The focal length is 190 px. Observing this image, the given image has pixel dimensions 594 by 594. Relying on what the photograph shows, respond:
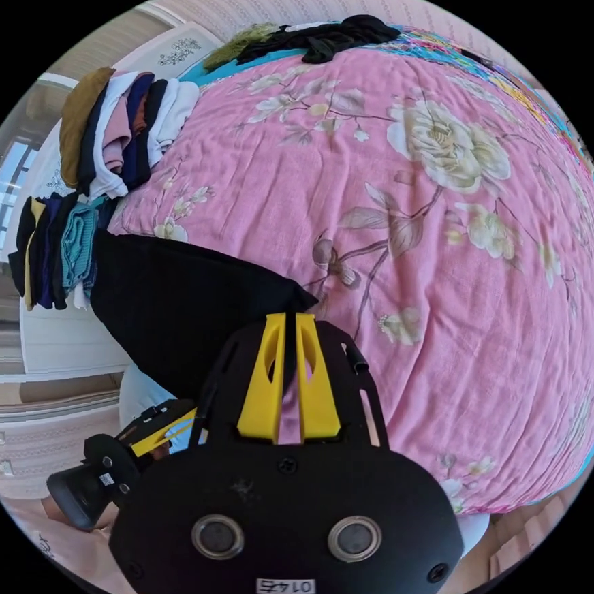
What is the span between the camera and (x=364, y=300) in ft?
0.534

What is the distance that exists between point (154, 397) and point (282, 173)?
0.468 m

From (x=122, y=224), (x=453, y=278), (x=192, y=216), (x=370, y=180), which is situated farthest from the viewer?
(x=122, y=224)

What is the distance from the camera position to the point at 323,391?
0.068 m

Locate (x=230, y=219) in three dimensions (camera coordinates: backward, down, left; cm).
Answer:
(-22.0, -9.8, 8.1)

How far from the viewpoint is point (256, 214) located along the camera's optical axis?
211 mm

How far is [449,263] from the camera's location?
5.57 inches

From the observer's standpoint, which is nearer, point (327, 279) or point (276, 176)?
point (327, 279)

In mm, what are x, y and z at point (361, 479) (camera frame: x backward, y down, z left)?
(-36, 49, -19)

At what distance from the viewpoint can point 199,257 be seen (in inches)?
8.15

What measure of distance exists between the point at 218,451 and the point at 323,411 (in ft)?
0.126

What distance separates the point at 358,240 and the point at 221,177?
22.0 cm

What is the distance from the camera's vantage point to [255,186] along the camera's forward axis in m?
0.221

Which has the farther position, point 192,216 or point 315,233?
point 192,216

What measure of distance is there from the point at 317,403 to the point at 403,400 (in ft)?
0.406

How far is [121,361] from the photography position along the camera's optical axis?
109.0 centimetres

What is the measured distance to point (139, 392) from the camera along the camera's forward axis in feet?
0.949

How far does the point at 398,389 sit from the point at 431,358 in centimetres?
4.0

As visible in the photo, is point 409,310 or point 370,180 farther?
point 370,180

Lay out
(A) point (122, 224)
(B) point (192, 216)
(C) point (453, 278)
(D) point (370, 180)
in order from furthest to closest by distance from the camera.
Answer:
(A) point (122, 224) > (B) point (192, 216) > (D) point (370, 180) > (C) point (453, 278)

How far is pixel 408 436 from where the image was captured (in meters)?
0.129

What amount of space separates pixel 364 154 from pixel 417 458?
33.0 cm

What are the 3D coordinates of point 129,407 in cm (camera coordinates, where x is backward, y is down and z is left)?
(-26.4, 22.6, 35.6)
